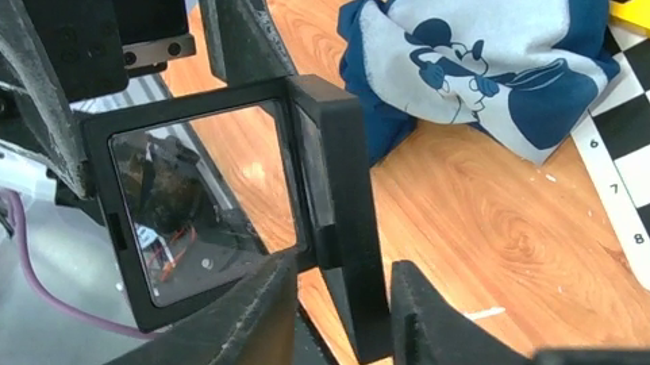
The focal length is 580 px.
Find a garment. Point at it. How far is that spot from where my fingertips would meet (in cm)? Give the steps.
Where the fingertips would meet: at (341, 267), depth: about 14.9 cm
Garment: at (476, 52), depth: about 40.8 cm
Forward = object depth - fingertip depth = 40.8 - 14.9 = 25.9 cm
Right of the fingertips: about 8.5 cm
Down from the fingertips: about -12.0 cm
Distance = sqrt(forward^2 + right^2 + down^2) = sqrt(25.9^2 + 8.5^2 + (-12.0)^2) = 29.8 cm
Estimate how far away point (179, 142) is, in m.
0.180
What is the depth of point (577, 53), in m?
0.391
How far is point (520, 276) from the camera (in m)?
0.396
